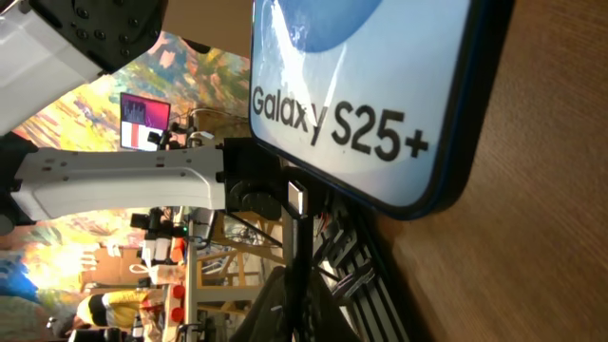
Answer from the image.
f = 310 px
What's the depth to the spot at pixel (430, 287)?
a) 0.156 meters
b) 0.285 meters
b
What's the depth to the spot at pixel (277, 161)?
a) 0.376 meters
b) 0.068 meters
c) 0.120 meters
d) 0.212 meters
a
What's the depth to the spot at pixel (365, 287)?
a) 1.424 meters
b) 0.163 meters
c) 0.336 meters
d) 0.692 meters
c
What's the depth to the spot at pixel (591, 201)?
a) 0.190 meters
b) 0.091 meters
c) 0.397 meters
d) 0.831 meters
a
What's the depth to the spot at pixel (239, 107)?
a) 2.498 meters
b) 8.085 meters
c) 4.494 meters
a
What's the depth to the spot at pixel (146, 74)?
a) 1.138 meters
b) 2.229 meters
b
